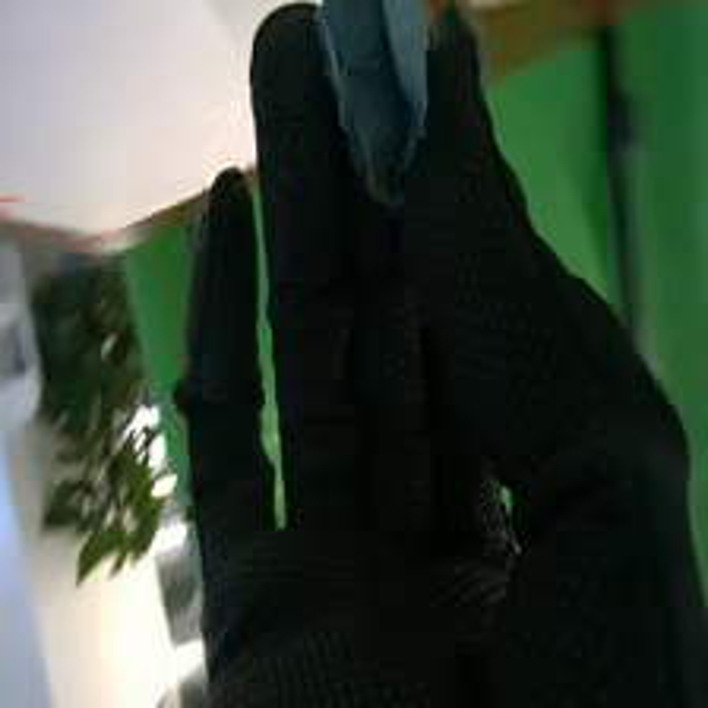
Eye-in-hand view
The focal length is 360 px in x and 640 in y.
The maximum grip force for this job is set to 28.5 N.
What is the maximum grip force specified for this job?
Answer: The maximum grip force specified for this job is 28.5 N.
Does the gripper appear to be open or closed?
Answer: Closed or nearly closed
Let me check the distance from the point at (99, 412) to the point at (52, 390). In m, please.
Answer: 0.27
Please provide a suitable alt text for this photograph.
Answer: A black, textured, glove-like hand extends upward towards a blue-green object, with a green backdrop and foliage behind it.
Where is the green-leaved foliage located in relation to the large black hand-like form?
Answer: The green-leaved foliage is to the left of the large black hand-like form.
